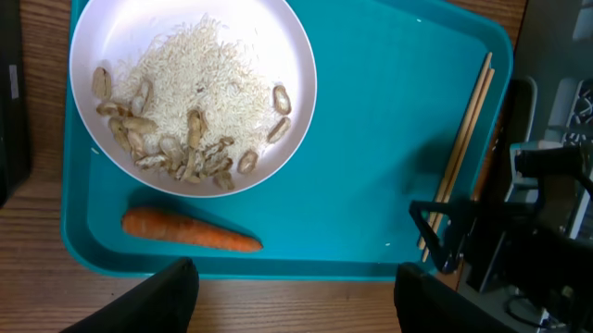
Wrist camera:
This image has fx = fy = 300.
From the wrist camera's view, if the gripper slides left, is it moving away from or toward the carrot?
Answer: toward
If the image centre were the origin and the x-axis pointed left, would the carrot's x value be positive or negative?
Answer: positive
